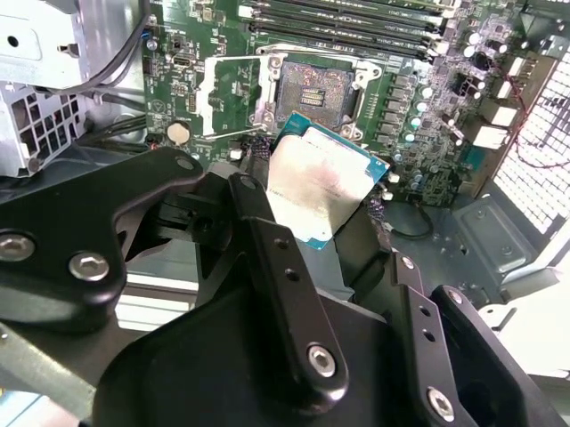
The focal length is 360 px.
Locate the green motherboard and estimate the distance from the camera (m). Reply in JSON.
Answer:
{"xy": [178, 80], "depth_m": 0.295}

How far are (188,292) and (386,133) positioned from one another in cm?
21.5

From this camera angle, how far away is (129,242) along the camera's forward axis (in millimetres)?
89

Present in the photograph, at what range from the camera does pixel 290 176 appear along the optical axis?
145 mm

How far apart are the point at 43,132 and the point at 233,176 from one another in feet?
0.786

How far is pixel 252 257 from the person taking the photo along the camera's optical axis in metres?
0.083

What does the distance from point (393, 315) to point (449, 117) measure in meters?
0.260

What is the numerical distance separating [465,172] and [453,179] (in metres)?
0.012

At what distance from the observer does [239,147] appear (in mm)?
314

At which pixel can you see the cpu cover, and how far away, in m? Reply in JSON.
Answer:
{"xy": [228, 99], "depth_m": 0.303}

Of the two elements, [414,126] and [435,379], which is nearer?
[435,379]

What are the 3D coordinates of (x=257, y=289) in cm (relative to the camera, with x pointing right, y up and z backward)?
(-0.6, -1.7, -7.7)

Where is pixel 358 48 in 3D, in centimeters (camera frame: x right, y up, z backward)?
(5.9, 12.8, -27.6)

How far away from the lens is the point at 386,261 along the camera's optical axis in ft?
0.395

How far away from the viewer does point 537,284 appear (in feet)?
0.742

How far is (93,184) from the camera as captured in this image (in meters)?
0.079

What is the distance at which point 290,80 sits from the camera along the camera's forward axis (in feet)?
0.951

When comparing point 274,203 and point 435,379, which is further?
point 274,203

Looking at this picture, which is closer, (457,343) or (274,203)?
(457,343)
